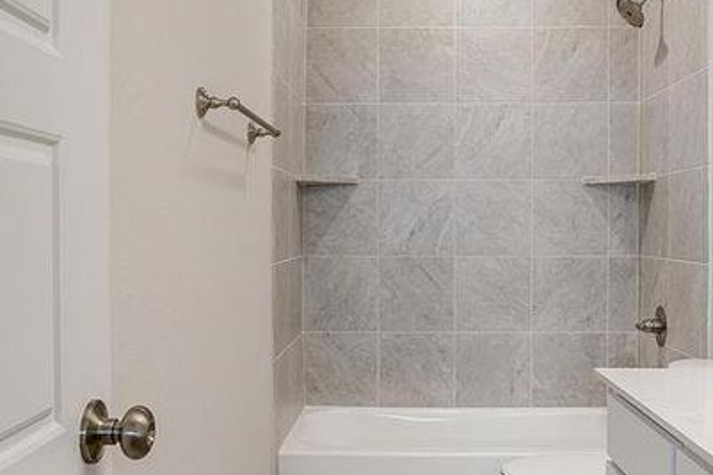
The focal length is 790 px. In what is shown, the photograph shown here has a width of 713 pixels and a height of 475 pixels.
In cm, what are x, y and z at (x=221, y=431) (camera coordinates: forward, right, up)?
(200, -33, -48)

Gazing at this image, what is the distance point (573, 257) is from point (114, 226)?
7.96ft

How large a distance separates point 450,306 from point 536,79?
1.04 meters

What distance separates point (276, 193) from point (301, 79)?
758mm

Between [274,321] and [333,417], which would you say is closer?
[274,321]

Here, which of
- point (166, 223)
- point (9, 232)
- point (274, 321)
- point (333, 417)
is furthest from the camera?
point (333, 417)

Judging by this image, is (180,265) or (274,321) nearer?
(180,265)

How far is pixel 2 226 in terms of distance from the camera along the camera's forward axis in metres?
0.68

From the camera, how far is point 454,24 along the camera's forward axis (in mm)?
3352

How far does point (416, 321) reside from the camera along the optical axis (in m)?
3.38

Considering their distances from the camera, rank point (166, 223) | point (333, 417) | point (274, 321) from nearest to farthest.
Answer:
point (166, 223) → point (274, 321) → point (333, 417)

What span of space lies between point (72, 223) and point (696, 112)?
227 cm

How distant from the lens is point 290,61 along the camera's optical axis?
303 cm

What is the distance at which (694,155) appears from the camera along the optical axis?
8.42 ft

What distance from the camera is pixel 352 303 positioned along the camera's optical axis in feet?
11.1

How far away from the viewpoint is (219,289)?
197 cm

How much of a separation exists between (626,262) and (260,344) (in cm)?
168

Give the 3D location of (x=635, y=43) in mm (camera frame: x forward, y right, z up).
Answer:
(3277, 1200, 829)

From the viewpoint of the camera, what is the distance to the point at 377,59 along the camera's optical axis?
3.37 meters

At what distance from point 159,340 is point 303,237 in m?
1.91

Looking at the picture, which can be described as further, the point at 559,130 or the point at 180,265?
the point at 559,130

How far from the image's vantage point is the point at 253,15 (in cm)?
236

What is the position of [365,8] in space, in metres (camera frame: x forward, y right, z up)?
(3.38, 0.05, 0.98)
